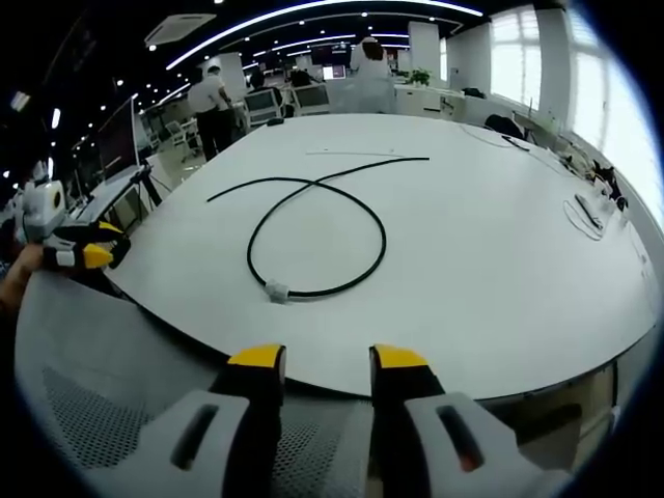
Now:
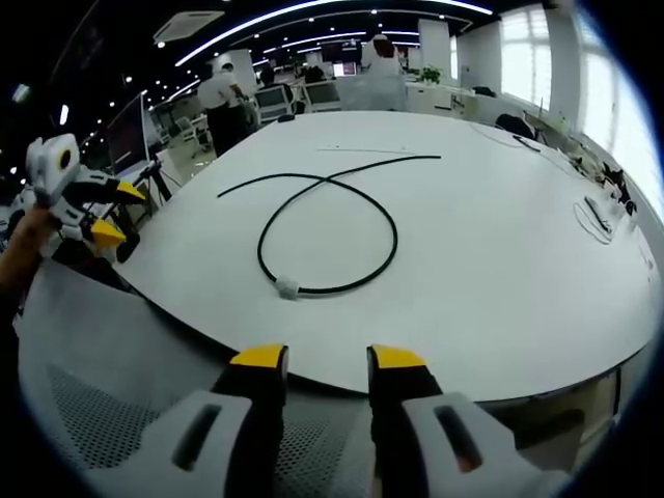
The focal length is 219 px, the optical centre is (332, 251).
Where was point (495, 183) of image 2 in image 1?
[484, 183]
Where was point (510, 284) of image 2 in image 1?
[500, 283]
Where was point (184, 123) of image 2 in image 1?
[174, 128]
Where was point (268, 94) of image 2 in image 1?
[257, 98]
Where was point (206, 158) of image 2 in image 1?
[196, 162]
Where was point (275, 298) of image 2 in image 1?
[265, 302]
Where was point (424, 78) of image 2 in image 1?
[414, 80]
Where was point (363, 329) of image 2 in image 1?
[355, 331]
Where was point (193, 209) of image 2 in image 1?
[183, 213]
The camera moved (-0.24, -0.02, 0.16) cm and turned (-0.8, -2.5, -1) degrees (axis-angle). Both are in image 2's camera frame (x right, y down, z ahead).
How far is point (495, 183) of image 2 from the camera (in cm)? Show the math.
Match in image 1: (484, 183)
Lens distortion: too large to triangulate
Estimated depth ≈ 40.6 cm
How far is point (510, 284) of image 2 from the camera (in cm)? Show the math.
Match in image 1: (500, 283)
Lens distortion: too large to triangulate
Estimated depth ≈ 23.2 cm
